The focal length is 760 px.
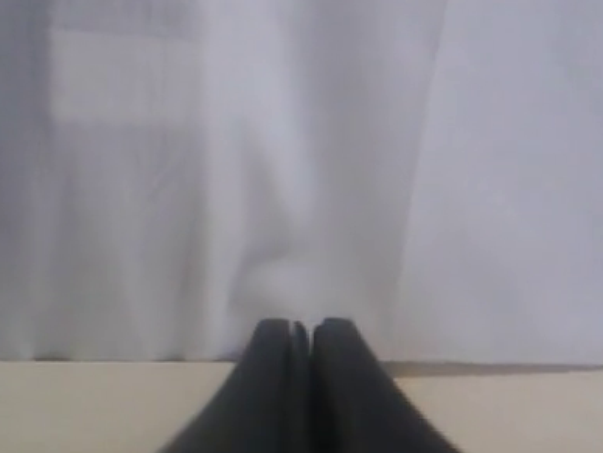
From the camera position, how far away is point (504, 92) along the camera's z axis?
2.172 feet

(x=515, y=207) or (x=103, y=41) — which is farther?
(x=515, y=207)

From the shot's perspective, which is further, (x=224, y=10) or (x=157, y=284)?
(x=157, y=284)

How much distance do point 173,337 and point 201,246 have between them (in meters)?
0.09

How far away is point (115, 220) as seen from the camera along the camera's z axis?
64.1cm

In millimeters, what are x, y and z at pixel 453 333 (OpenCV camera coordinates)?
(143, 101, 723)

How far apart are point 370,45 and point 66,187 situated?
275 mm

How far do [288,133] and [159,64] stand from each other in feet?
0.39

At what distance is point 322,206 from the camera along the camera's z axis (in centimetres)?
66.4

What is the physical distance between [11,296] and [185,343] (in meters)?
0.15

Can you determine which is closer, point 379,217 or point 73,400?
point 73,400

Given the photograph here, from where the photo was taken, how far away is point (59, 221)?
634mm

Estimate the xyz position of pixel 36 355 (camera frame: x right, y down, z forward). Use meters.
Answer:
(-0.227, 0.110, 0.667)

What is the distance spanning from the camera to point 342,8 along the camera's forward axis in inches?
24.25

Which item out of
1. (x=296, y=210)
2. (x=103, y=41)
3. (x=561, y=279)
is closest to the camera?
(x=103, y=41)

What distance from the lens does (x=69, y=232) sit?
2.094 feet

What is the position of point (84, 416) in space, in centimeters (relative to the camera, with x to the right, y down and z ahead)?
(-16.6, 14.5, 59.7)

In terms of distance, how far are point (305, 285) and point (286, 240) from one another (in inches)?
1.81

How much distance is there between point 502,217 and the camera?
69.7 cm

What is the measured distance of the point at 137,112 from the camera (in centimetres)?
61.6

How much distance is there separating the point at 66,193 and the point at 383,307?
0.29 metres

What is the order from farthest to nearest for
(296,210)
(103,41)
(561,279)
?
1. (561,279)
2. (296,210)
3. (103,41)

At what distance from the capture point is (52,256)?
0.64 m
